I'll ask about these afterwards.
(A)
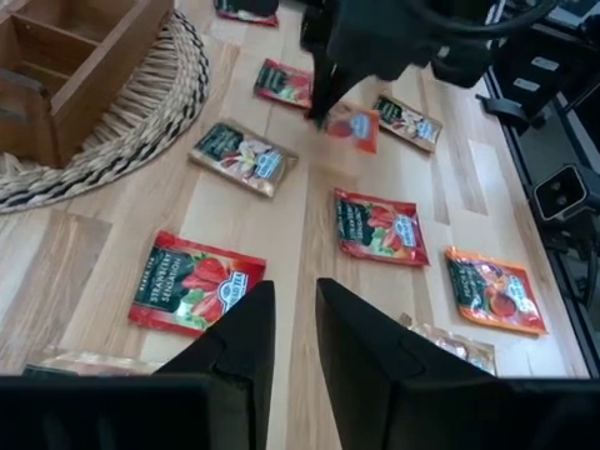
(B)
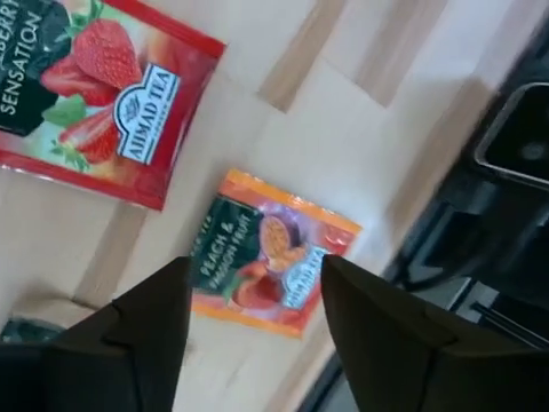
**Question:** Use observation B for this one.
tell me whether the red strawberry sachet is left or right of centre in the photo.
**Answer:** left

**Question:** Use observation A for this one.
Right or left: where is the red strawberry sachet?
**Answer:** left

